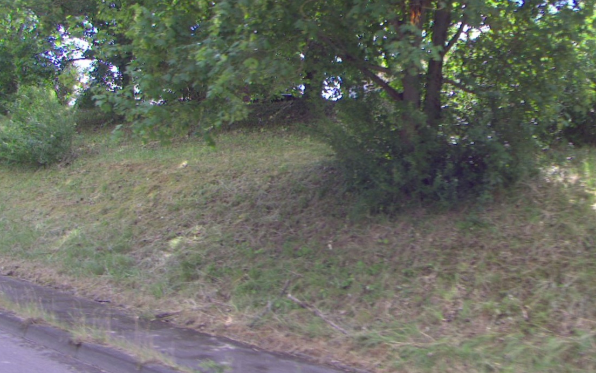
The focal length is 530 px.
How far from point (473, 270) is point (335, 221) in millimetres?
2869

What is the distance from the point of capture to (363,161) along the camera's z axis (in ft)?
26.6

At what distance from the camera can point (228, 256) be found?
29.1 ft

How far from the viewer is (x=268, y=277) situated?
7.83 meters

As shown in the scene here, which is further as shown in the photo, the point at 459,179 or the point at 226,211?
the point at 226,211

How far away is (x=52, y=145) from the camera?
52.5ft

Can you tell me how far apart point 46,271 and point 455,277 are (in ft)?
23.0

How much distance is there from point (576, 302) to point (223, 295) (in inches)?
187

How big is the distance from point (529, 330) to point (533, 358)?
47 centimetres

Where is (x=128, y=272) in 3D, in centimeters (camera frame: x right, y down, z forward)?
(-274, 137, 908)

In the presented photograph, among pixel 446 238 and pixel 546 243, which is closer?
pixel 546 243

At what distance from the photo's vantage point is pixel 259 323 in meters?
6.68

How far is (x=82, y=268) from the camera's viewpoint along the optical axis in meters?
9.44

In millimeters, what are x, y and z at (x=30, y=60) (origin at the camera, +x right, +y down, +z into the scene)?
(-9583, -4302, 21598)

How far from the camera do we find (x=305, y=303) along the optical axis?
7087mm

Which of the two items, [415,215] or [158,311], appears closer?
[158,311]

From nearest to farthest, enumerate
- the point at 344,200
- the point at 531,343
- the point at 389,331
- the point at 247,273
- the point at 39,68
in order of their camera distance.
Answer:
1. the point at 531,343
2. the point at 389,331
3. the point at 247,273
4. the point at 344,200
5. the point at 39,68

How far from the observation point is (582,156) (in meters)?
9.49

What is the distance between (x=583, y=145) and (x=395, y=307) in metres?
6.48

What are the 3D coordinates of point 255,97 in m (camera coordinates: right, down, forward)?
(-0.52, -1.08, 7.11)

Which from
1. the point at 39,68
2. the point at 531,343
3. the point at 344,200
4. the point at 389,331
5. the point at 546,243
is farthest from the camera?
the point at 39,68

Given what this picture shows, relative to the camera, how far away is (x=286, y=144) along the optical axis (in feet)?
48.6

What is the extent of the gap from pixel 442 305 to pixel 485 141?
8.40 feet
